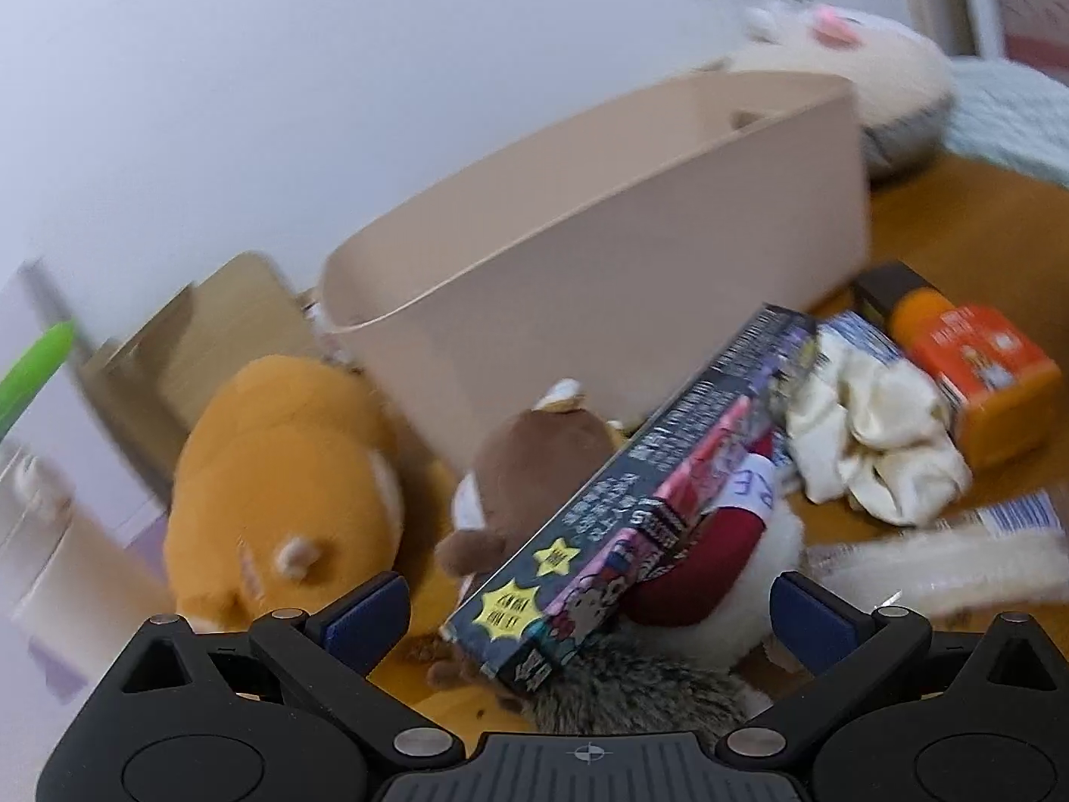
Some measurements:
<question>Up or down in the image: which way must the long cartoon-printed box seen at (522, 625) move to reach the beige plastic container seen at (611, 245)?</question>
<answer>up</answer>
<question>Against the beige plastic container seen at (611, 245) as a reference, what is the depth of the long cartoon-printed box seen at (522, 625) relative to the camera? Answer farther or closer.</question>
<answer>closer</answer>
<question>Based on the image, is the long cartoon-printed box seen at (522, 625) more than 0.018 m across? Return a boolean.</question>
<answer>True</answer>
